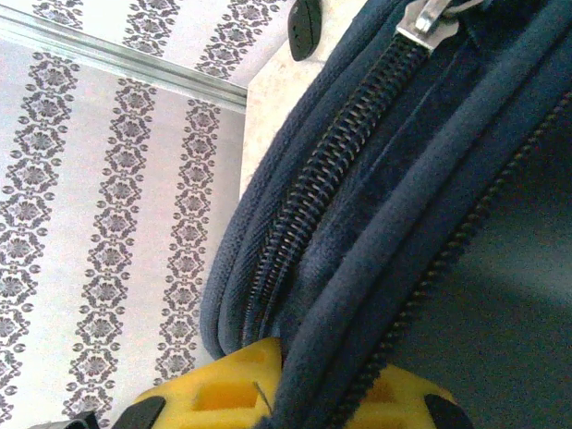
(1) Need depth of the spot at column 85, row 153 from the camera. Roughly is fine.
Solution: 0.63 m
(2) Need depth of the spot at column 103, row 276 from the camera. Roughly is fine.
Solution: 0.61 m
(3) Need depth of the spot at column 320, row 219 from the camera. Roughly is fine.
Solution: 0.08 m
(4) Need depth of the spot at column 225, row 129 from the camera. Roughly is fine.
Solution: 0.78 m
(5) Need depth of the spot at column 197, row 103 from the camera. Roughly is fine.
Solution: 0.76 m
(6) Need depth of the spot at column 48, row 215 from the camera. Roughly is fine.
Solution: 0.59 m
